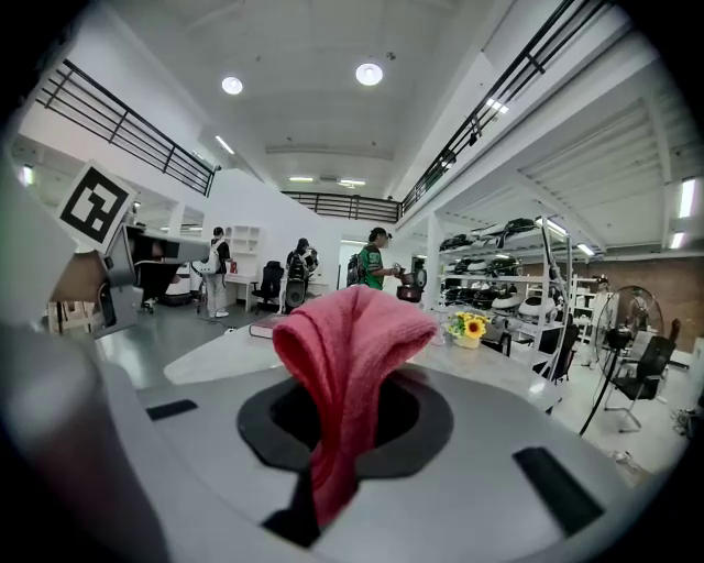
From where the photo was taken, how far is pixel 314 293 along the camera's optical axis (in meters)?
3.413

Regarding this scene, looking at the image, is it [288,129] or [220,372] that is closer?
[220,372]

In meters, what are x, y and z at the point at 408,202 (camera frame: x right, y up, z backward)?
(1.814, 2.289, -4.849)

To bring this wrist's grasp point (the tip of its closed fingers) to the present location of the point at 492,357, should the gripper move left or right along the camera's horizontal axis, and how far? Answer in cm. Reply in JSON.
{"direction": "right", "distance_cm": 61.5}

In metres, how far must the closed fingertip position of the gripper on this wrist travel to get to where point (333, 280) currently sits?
3.777

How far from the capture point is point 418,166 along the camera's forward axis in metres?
4.739

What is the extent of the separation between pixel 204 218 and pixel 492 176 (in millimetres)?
6146

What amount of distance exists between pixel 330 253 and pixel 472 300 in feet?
9.863

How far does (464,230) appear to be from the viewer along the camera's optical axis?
3.639 meters

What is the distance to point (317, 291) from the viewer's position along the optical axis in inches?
133.99

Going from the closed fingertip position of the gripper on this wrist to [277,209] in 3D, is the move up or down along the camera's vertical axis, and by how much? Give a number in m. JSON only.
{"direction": "up", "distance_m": 1.637}

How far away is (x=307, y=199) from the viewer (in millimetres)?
5398

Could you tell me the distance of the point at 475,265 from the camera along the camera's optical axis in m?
1.870

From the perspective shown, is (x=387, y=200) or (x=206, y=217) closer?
(x=206, y=217)

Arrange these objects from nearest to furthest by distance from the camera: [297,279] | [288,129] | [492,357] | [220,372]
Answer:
[220,372]
[492,357]
[297,279]
[288,129]

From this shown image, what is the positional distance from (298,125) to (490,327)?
7.082m

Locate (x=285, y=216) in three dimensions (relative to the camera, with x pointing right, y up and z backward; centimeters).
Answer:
(-157.9, 141.4, -368.9)

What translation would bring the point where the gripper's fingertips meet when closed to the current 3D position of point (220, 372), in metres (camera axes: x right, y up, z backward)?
(-0.337, -0.203, -0.224)

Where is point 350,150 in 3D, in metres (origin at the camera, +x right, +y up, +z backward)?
(-0.040, 4.864, -5.546)

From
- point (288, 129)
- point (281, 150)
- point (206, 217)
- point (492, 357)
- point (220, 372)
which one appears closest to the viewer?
point (220, 372)

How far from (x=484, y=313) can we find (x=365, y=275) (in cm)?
149.4

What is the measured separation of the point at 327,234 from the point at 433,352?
11.847 ft

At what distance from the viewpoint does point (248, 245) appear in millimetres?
3514

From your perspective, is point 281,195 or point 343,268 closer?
point 281,195

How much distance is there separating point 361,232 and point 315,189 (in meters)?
4.457

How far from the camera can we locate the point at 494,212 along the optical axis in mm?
2757

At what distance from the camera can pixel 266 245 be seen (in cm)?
366.0
